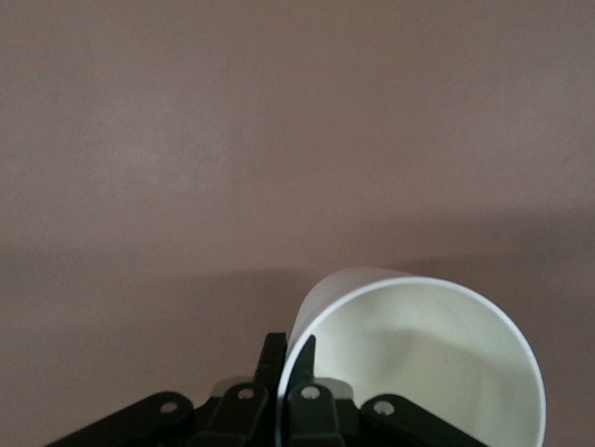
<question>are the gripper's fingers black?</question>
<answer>yes, the fingers are black.</answer>
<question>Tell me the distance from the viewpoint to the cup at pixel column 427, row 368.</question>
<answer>0.193 metres</answer>
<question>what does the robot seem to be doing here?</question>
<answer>it seems to be picking up or moving a white cup by its rim.</answer>
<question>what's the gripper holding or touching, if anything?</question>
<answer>the rim of a white cup</answer>
